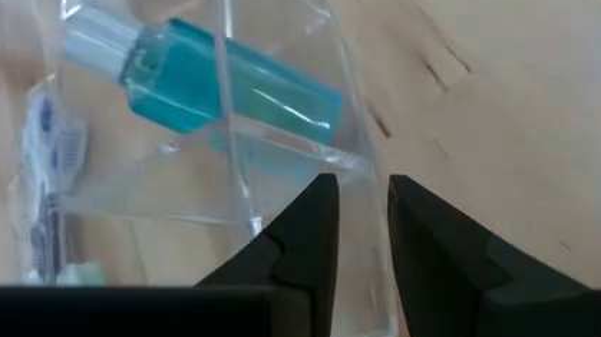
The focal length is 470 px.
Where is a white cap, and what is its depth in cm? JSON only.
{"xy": [103, 32], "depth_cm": 14.7}
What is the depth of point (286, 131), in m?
0.17
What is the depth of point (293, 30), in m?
0.21
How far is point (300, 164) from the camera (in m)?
0.17
